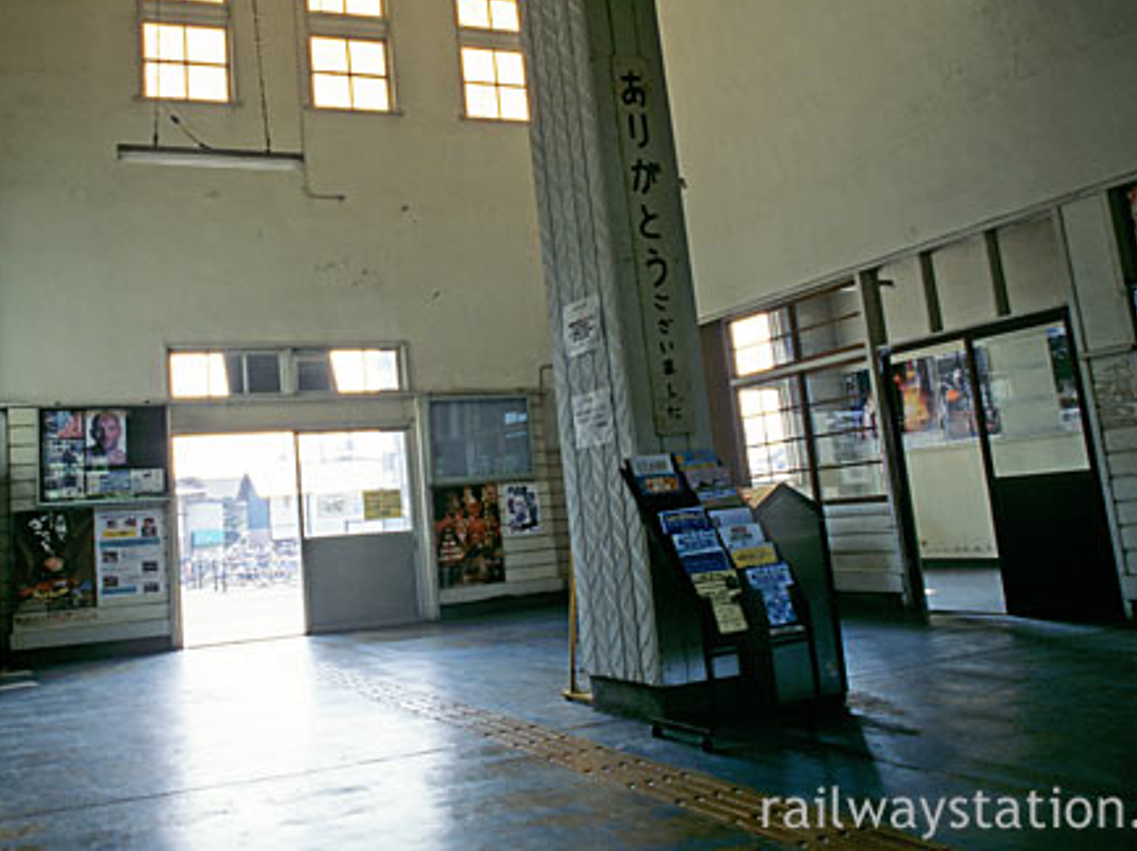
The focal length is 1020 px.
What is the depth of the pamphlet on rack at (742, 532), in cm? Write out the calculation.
Edge pixels: (718, 534), (765, 534)
True size ≈ 20.5 cm
Size in pixels = 765 − 718 = 47 px
Depth = focal length × true size / size in pixels = 1020 × 20.5 / 47 = 444.9 cm
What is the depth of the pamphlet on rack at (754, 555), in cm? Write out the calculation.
Edge pixels: (734, 561), (776, 551)
True size ≈ 19.2 cm
Size in pixels = √((776 − 734)² + (561 − 551)²) = 43 px
Depth = focal length × true size / size in pixels = 1020 × 19.2 / 43 = 455.4 cm
